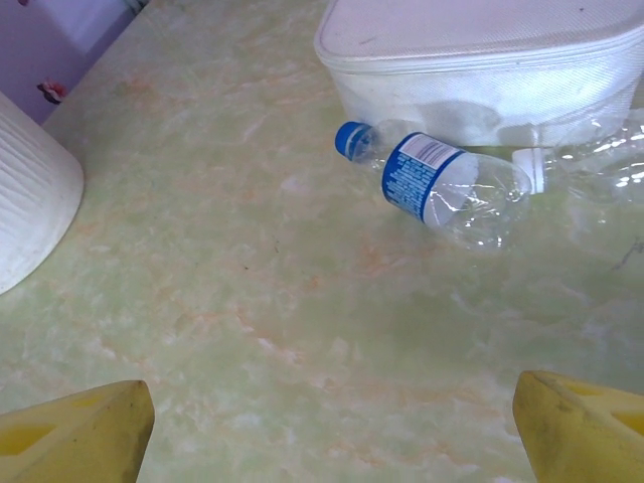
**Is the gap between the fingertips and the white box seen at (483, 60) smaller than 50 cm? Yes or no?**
Yes.

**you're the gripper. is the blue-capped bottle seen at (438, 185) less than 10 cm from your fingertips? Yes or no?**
No.

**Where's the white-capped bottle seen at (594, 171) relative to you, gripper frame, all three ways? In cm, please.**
19.1 cm to the right, 0.2 cm up and 20.5 cm forward to get there.

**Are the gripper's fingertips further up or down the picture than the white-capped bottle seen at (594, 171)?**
The gripper's fingertips are further down in the picture.

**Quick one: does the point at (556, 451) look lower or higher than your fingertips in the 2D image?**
The point at (556, 451) is lower in the 2D image.

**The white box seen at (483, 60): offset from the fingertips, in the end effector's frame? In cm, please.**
The hand-frame displacement from the fingertips to the white box seen at (483, 60) is 9.8 cm to the right, 7.3 cm up and 20.2 cm forward.

